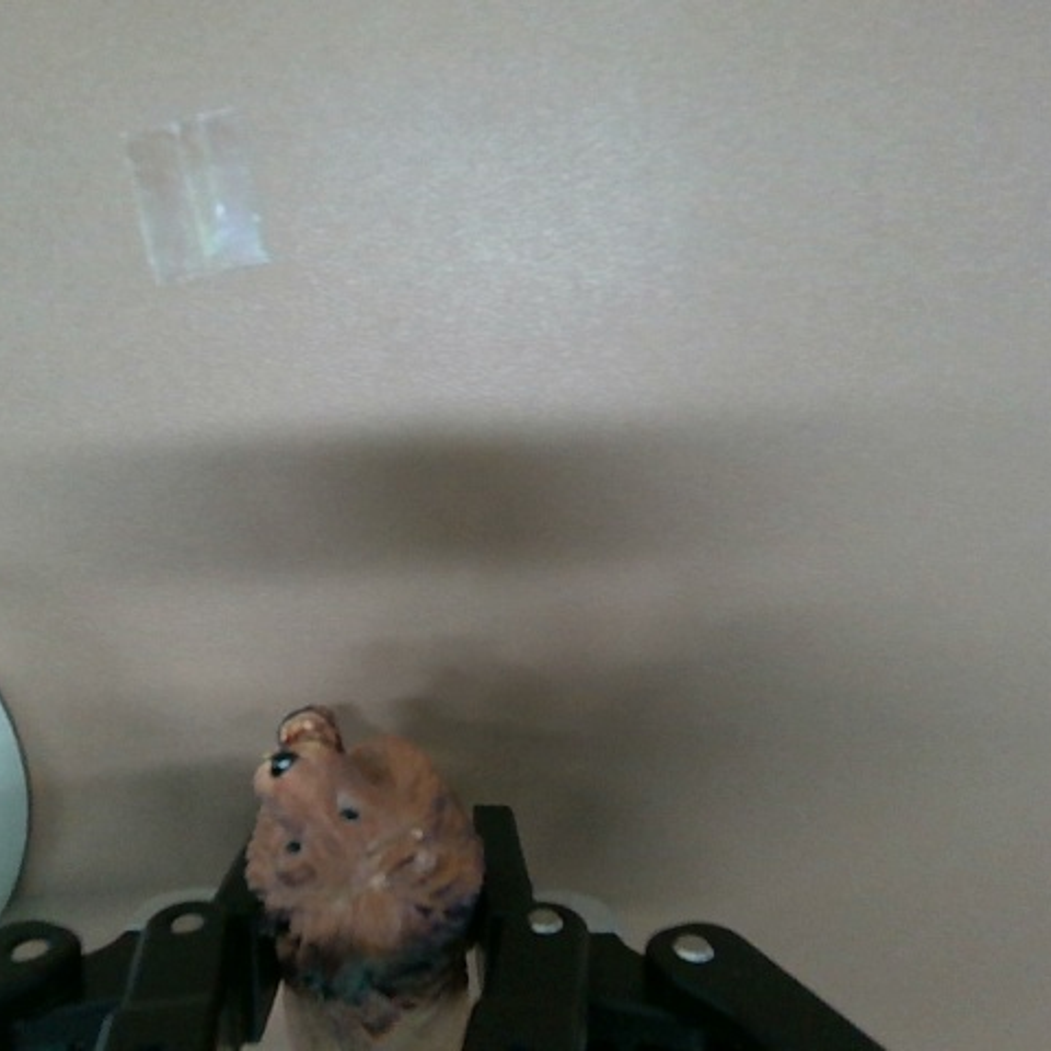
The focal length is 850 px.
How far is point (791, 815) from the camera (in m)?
0.19
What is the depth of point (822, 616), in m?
0.18
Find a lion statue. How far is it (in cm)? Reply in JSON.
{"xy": [362, 861], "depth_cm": 11.4}
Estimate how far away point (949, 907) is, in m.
0.19
